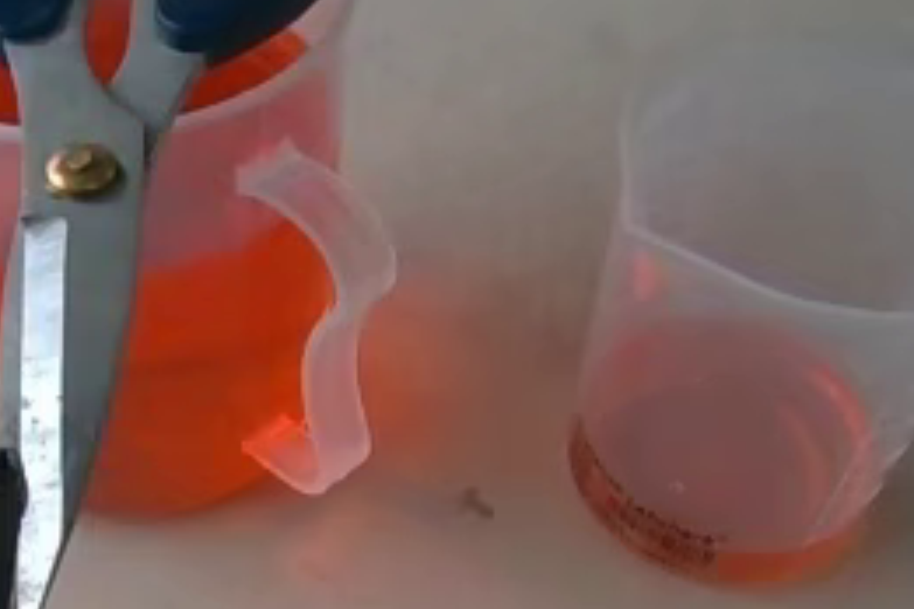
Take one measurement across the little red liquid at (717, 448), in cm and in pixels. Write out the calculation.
Actual span: about 5.1 cm
Edges: (583, 415), (865, 485)
Span in pixels = sqrt((865 - 583)^2 + (485 - 415)^2) = 291 px
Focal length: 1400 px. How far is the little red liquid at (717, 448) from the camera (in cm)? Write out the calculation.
Depth = focal length * actual span / span in pixels = 1400 * 5.1 / 291 = 24.5 cm
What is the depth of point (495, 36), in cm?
37.1
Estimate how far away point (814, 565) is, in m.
0.264
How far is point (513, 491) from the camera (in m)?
0.276
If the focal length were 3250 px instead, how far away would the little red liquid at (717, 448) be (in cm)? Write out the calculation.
Depth = focal length * actual span / span in pixels = 3250 * 5.1 / 291 = 57.0 cm
